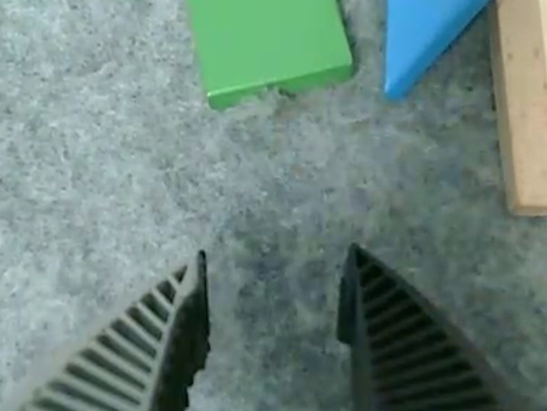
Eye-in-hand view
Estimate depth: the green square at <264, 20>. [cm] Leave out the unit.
15.4

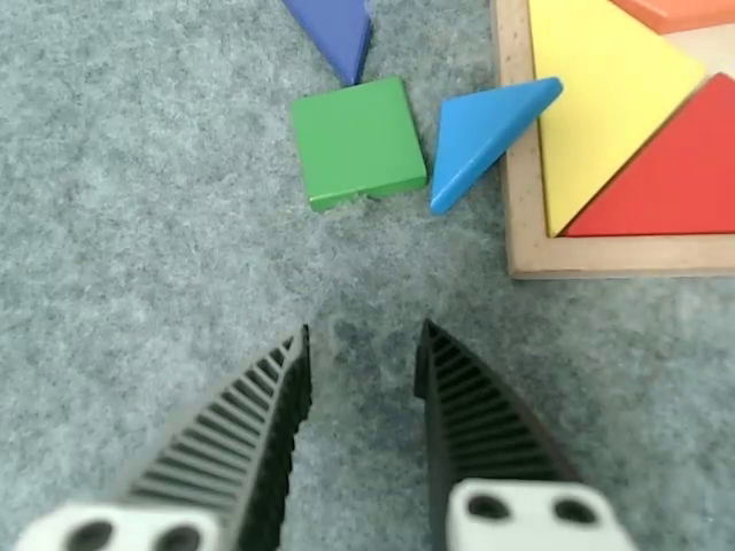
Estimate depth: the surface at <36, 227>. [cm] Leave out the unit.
16.9

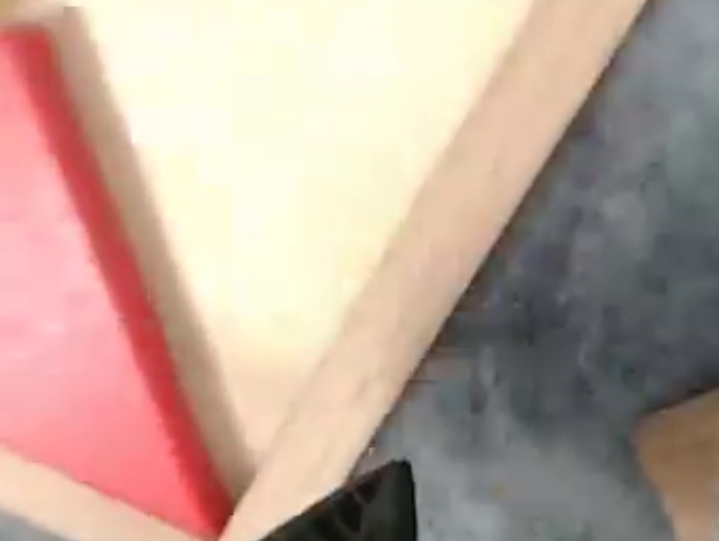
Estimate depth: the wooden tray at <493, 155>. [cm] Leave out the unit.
11.6

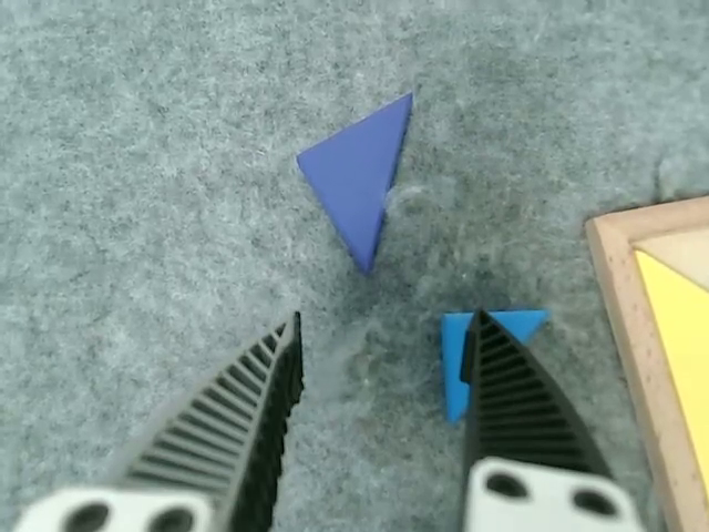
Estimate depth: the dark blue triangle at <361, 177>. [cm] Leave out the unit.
17.2

